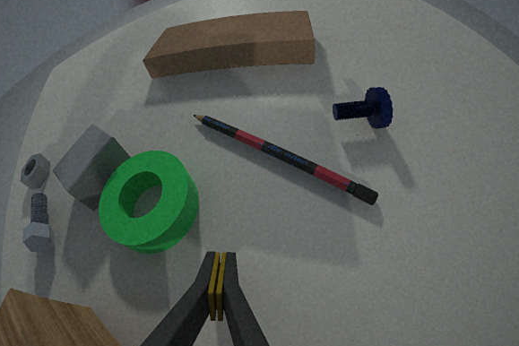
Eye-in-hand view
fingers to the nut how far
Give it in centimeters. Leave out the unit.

21

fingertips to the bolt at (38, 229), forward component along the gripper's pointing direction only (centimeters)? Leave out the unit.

2

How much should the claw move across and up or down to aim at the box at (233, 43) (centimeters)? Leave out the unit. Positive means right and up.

(0, 14)

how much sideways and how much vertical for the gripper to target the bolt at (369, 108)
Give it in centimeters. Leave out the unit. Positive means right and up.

(10, 8)

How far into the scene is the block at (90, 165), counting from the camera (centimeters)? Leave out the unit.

15

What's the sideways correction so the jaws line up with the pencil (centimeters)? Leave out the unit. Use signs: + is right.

4

